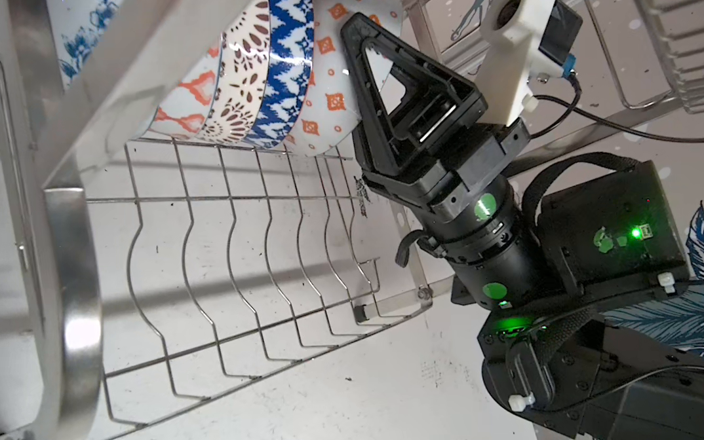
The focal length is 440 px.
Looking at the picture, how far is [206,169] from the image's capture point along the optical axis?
346 millimetres

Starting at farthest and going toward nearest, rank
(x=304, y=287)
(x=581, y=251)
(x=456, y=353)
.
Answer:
1. (x=456, y=353)
2. (x=304, y=287)
3. (x=581, y=251)

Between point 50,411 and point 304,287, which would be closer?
point 50,411

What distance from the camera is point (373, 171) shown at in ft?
0.919

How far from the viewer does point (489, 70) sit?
11.73 inches

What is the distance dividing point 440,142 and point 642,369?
6.88 inches

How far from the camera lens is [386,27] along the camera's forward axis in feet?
0.854

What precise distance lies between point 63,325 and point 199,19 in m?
0.081

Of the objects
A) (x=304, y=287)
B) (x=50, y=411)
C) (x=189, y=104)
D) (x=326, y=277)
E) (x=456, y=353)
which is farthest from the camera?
(x=456, y=353)

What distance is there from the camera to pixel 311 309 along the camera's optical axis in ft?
1.282

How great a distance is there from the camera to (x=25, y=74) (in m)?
0.118

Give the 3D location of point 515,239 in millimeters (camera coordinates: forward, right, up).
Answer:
(293, 101, -12)

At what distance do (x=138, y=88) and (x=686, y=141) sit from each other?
0.725 metres

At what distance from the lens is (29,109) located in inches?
4.56

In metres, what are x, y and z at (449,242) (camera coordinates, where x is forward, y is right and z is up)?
(0.288, 0.060, -0.014)

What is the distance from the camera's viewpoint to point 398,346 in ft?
1.567

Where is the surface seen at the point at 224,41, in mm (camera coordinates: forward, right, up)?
(212, -62, 80)

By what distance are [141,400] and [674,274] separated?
1.029 ft

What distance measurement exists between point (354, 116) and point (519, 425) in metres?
0.554

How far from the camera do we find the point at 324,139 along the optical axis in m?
0.279

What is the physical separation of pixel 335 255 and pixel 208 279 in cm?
15.7

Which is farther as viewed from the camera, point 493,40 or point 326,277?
point 326,277

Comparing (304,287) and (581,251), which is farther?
(304,287)
